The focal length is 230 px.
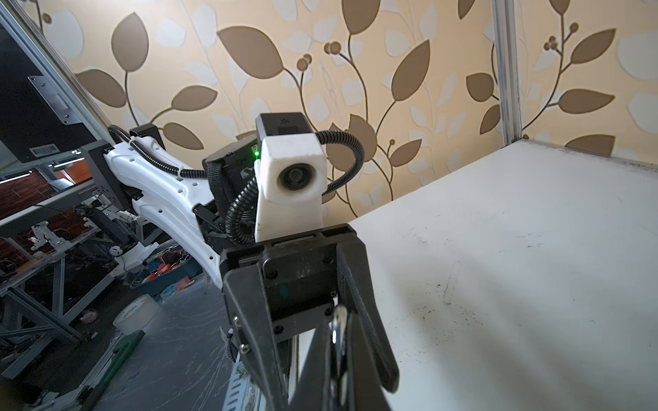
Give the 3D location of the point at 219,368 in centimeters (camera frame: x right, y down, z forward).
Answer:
(-22.5, 30.1, 43.8)

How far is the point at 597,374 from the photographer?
9.43 inches

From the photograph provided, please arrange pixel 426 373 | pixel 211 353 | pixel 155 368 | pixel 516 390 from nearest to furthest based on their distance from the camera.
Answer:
pixel 516 390 < pixel 426 373 < pixel 211 353 < pixel 155 368

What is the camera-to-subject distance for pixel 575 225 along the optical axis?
0.383m

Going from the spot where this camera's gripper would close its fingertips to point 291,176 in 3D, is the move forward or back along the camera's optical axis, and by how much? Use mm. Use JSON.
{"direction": "forward", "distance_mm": 37}

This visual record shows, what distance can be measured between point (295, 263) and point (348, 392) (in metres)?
0.101

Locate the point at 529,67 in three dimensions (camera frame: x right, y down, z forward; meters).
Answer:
(0.497, -0.320, 0.597)

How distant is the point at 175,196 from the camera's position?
29.1cm

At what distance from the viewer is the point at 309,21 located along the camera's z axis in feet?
1.808

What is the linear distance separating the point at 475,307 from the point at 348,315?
340mm

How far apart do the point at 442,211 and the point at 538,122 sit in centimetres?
38.3

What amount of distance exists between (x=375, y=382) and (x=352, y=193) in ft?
2.219

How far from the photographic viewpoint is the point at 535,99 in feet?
2.018

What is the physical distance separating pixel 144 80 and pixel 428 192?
2.487ft

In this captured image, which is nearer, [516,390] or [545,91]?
[516,390]

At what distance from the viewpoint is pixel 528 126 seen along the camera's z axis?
2.178ft

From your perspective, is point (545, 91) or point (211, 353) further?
point (545, 91)

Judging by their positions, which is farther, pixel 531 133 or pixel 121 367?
pixel 531 133

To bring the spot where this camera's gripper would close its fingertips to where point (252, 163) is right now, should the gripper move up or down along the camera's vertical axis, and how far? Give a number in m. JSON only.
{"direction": "up", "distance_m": 0.080}

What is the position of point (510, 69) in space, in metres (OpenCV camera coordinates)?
(0.474, -0.336, 0.632)

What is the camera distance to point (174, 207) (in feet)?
1.003

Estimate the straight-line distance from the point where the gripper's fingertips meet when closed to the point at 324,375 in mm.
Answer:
30

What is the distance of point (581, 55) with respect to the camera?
48.0cm

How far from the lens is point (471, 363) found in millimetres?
292

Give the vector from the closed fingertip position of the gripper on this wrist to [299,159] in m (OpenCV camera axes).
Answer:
(-0.019, -0.071, 0.030)

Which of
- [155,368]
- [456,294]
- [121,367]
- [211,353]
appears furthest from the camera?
[121,367]

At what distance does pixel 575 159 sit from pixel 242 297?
711mm
